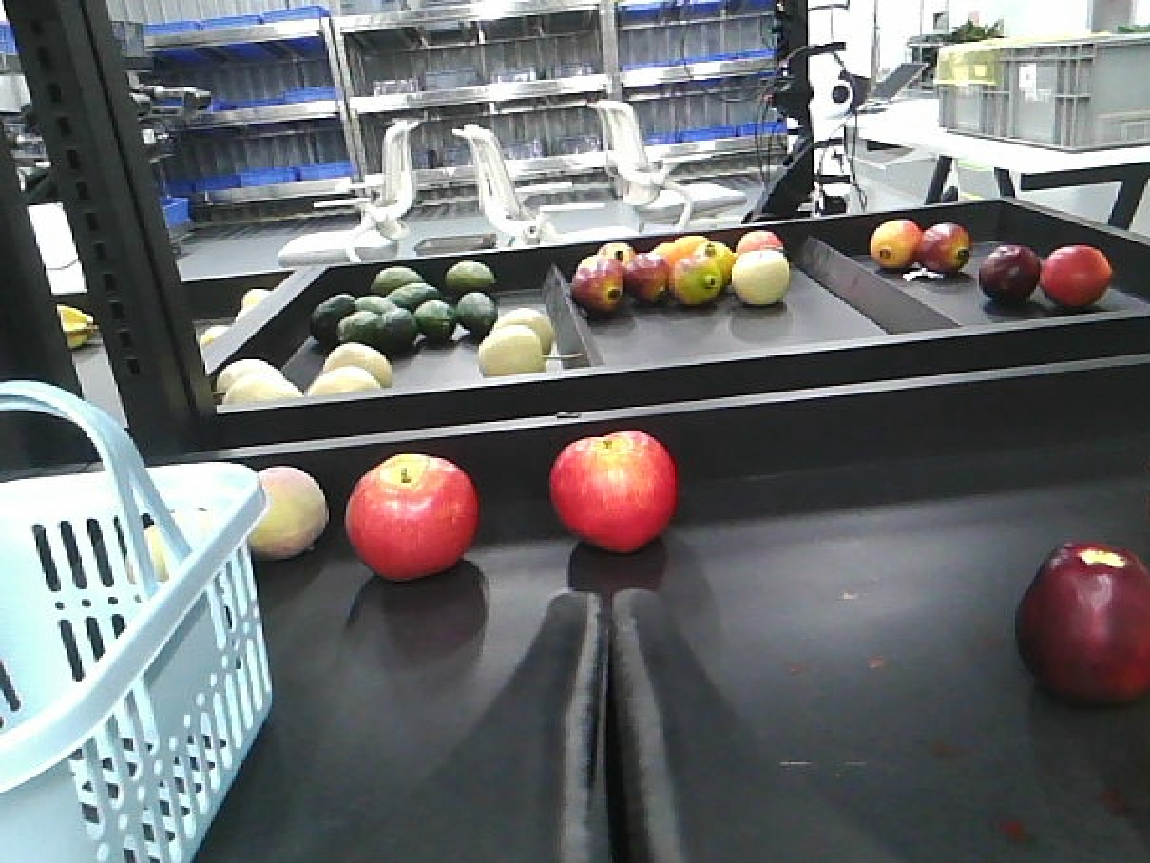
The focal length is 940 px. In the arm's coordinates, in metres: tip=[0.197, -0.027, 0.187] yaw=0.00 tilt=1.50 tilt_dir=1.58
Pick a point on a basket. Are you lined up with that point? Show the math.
Basket: pixel (134, 675)
Where the gripper would land if it went straight down: below the picture
Error right in the picture ≈ -0.198 m
Error up in the picture ≈ 0.211 m
Picture right, in the arm's axes = (cos(yaw), sin(yaw)) = (cos(0.00), sin(0.00)) = (1.000, 0.000)
Picture up, in the arm's axes = (-sin(yaw), cos(yaw)) = (0.000, 1.000)
Move = error right · picture right + error up · picture up = -0.198 · (1.000, 0.000) + 0.211 · (0.000, 1.000) = (-0.198, 0.211) m
Goal = tip + move = (0.197, -0.027) + (-0.198, 0.211) = (-0.001, 0.184) m
Length of the move = √((-0.198)² + 0.211²) = 0.289 m
Lined up (within 0.02 m)? 0.289 ≥ 0.02, so no
